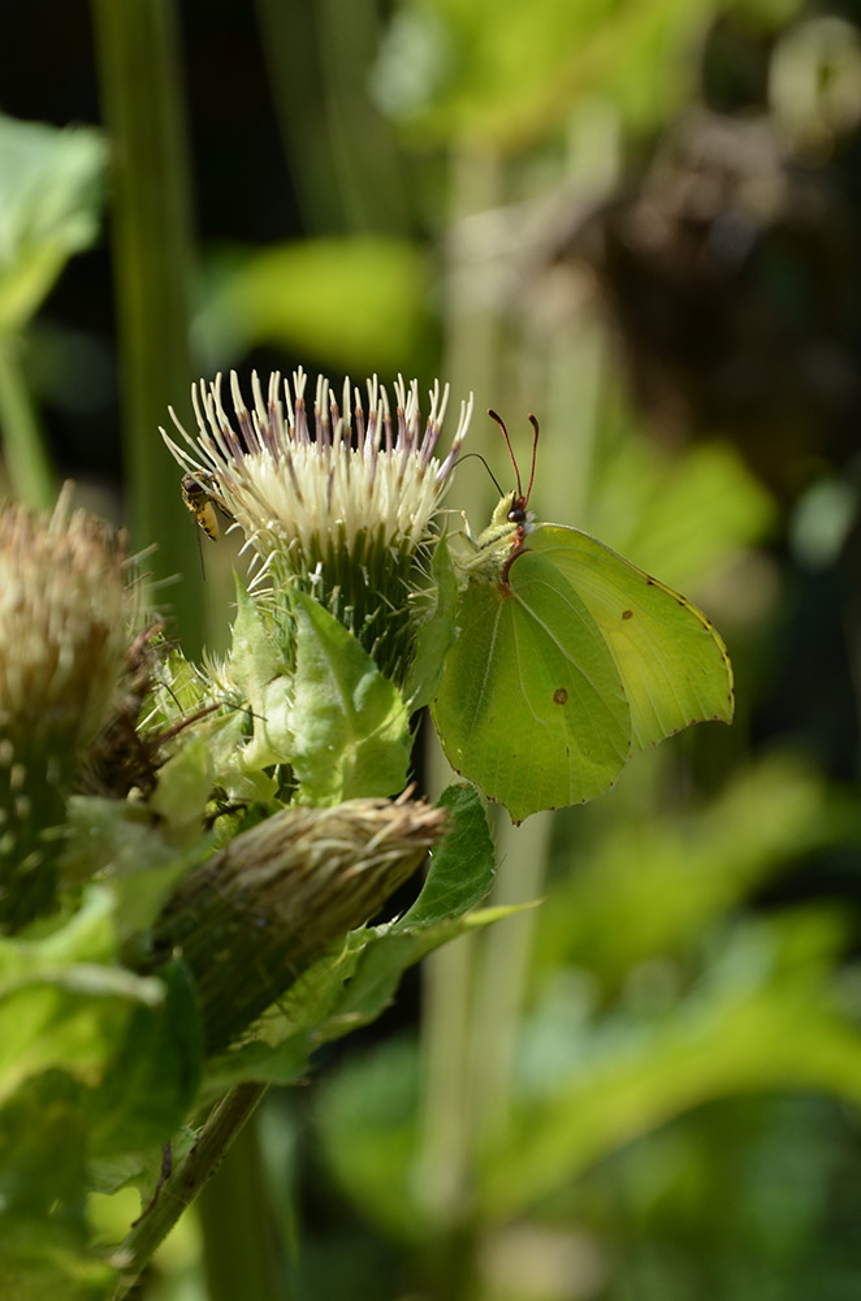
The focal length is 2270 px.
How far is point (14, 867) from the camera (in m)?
0.197
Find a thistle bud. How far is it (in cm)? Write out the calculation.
Location: (286, 900)
Edge pixels: (148, 968), (419, 802)
Span in the image = sqrt((419 - 148)^2 + (968 - 802)^2) = 318 px
Actual span: about 2.8 cm
Distance = focal length * actual span / span in the image = 2270 * 2.8 / 318 = 20.0 cm
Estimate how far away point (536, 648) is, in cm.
27.7
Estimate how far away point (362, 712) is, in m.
0.209
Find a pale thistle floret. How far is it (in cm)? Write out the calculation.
Location: (323, 462)
Edge pixels: (172, 452), (448, 472)
Span in the image = sqrt((448 - 172)^2 + (472 - 452)^2) = 277 px
Actual span: about 2.8 cm
Distance = focal length * actual span / span in the image = 2270 * 2.8 / 277 = 22.9 cm
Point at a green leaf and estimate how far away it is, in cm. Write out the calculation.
Location: (336, 998)
Edge pixels: (208, 1089), (515, 907)
Span in the image = sqrt((515 - 208)^2 + (1089 - 907)^2) = 357 px
Actual span: about 3.1 cm
Distance = focal length * actual span / span in the image = 2270 * 3.1 / 357 = 19.7 cm
